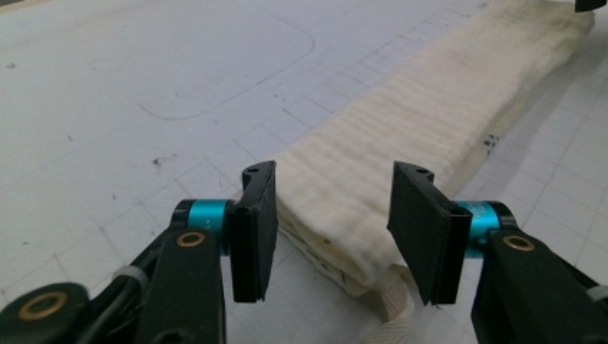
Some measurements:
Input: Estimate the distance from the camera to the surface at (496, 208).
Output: 80 mm
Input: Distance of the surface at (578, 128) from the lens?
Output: 198 mm
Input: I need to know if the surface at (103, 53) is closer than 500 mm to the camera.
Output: yes
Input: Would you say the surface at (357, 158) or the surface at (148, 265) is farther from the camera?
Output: the surface at (357, 158)
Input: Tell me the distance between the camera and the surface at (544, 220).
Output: 154 mm
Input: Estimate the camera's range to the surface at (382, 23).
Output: 278 mm
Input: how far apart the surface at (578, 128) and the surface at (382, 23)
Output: 169 mm
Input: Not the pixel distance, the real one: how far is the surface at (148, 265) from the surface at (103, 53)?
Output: 233 mm
